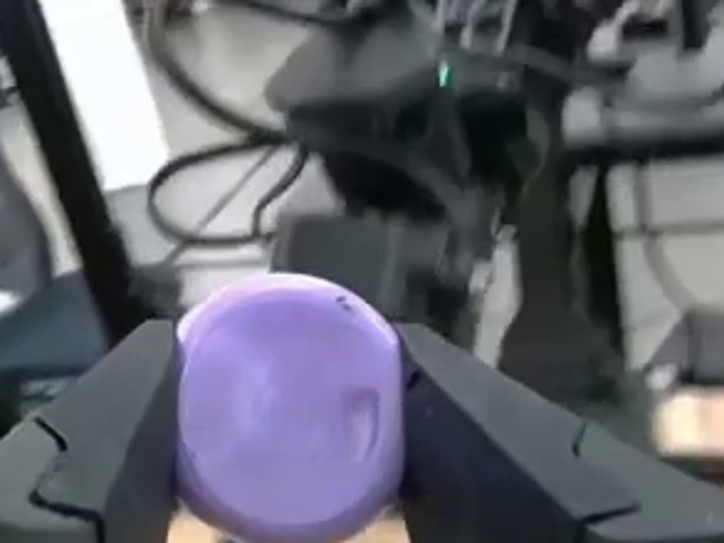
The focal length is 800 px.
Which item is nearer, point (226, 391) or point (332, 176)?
point (226, 391)

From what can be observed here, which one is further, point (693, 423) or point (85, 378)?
point (693, 423)

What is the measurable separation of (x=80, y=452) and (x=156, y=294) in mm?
647

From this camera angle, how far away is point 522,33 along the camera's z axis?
0.457 meters

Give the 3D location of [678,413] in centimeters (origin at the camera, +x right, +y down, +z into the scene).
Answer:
(26.9, 12.2, 77.5)

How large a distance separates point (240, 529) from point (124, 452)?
0.027m

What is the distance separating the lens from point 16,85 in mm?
603

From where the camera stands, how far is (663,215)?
3027 millimetres

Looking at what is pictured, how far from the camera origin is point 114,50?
4094 mm

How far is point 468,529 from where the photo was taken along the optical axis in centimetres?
8.2

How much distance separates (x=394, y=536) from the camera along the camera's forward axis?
2.316ft

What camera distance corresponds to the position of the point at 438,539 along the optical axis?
0.291 ft

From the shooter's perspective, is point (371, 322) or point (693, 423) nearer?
point (371, 322)

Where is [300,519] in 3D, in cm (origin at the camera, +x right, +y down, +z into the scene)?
(-0.7, 2.8, 9.1)

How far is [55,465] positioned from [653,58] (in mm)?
1325

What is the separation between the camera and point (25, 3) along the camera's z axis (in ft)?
1.899

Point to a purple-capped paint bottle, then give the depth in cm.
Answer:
[287,406], 9.4 cm

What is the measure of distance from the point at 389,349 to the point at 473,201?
0.210 metres
